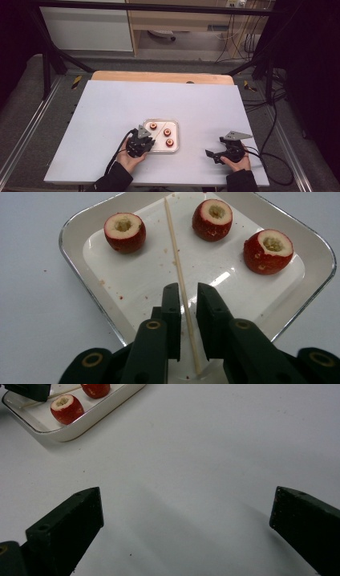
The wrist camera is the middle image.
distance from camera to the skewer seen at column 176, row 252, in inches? It's about 5.3 inches away.
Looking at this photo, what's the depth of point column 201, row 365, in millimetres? About 99 millimetres.
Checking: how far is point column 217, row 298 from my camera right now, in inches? Maybe 3.2 inches.
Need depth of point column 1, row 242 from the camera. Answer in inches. Somewhere near 5.5 inches.
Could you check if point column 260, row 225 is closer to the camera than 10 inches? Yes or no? Yes
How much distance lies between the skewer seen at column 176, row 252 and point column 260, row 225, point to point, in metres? Somewhere around 0.079 metres.
